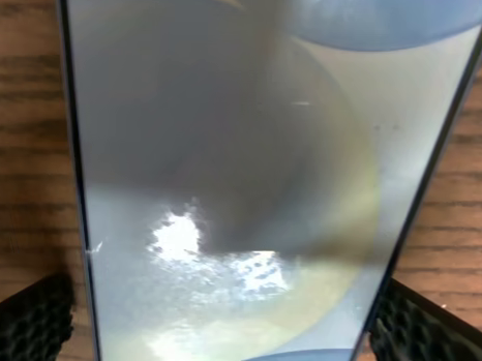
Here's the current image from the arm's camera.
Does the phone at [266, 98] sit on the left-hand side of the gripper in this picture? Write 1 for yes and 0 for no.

0

